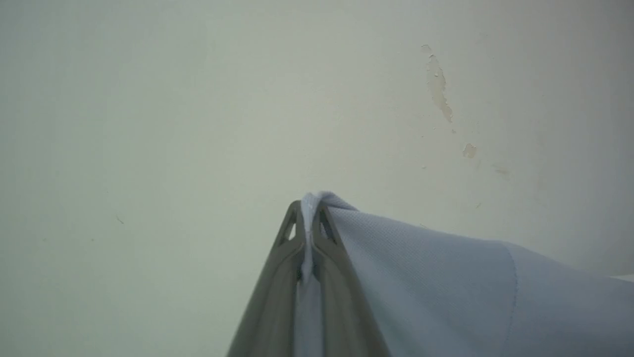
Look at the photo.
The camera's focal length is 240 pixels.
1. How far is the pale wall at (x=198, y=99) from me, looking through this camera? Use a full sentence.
The estimated depth of the pale wall at (x=198, y=99) from the camera is 294 mm.
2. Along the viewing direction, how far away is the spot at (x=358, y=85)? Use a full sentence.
Relative to the camera, the spot at (x=358, y=85) sits at a depth of 351 mm.
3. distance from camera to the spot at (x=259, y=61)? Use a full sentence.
The z-distance from the camera to the spot at (x=259, y=61) is 312 mm.
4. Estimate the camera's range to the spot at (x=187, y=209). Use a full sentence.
The camera sees the spot at (x=187, y=209) at a depth of 294 mm.
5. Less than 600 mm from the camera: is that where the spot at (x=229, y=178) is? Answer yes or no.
yes
